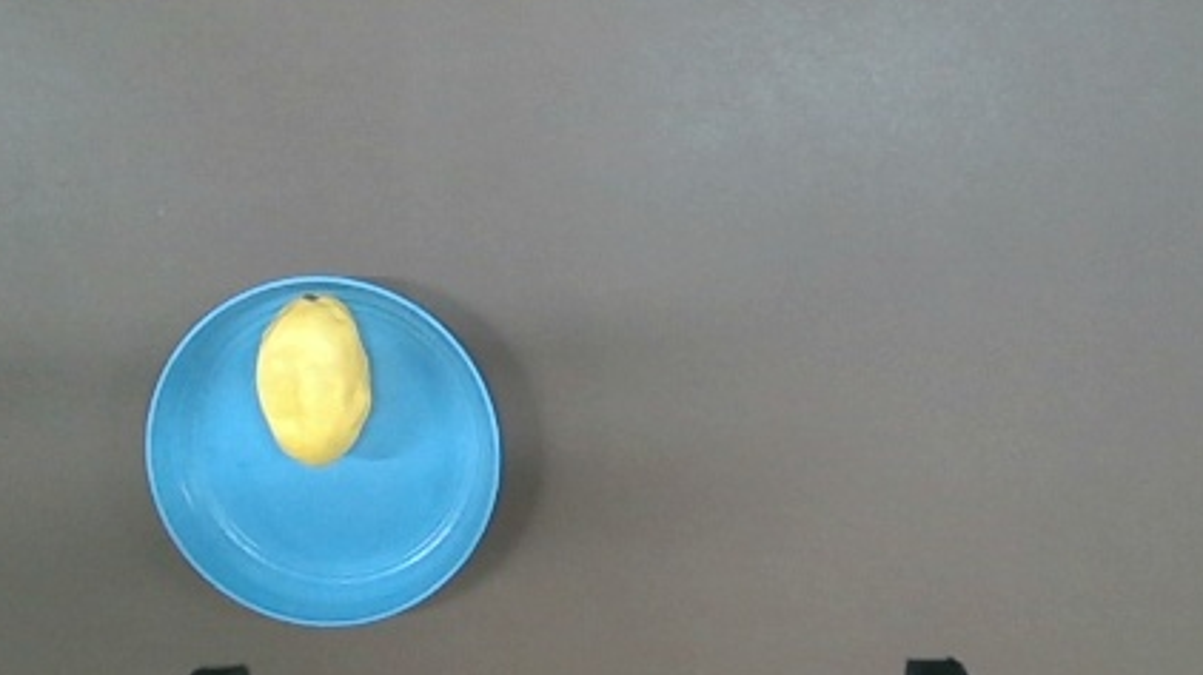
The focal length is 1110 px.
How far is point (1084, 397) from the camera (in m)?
0.621
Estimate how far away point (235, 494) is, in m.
0.625
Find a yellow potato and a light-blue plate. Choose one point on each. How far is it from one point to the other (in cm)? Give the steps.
Yellow potato: pixel (315, 360), depth ~ 56.4 cm
Light-blue plate: pixel (352, 539), depth ~ 62.7 cm
Difference in the image plane ~ 10.7 cm
Depth difference = 62.7 - 56.4 = 6.3 cm
Total distance = sqrt(difference in the image plane**2 + depth difference**2) = sqrt(10.7**2 + 6.3**2) = 12.4 cm
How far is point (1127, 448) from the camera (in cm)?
62.3
